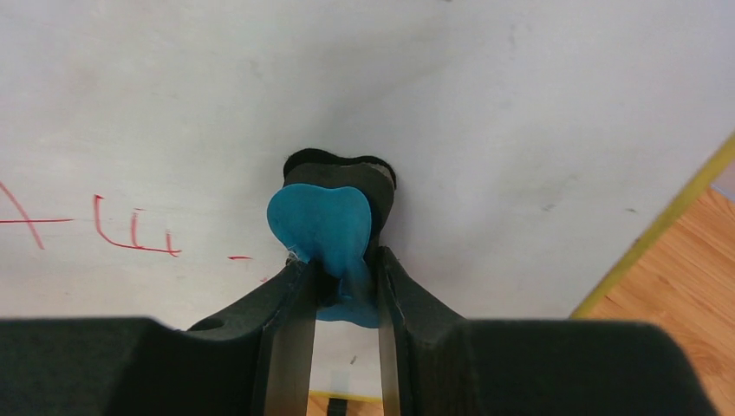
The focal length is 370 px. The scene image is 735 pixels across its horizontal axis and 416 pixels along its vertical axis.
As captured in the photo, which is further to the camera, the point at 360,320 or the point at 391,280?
the point at 360,320

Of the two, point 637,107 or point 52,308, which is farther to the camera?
point 52,308

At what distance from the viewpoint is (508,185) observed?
0.424ft

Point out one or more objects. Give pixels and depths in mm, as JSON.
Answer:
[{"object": "board", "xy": [520, 130], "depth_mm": 117}]

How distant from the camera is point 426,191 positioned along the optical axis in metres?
0.133

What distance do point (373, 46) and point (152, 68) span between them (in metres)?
0.067

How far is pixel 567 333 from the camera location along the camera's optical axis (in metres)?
0.034

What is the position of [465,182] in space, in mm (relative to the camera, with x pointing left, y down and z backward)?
(-35, -8, -130)

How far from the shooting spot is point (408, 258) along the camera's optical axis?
0.155 meters

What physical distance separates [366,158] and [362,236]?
0.095 feet

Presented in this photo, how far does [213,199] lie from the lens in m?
0.142

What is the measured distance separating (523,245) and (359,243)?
0.071m

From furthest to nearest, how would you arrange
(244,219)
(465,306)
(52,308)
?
(52,308) > (465,306) > (244,219)

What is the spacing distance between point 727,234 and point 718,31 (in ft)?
1.065

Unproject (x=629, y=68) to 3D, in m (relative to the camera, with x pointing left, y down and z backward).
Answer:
(-0.074, -0.038, -0.103)

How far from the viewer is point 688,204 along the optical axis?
0.128 m

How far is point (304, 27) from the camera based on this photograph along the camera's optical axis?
103 mm

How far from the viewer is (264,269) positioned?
6.54 inches
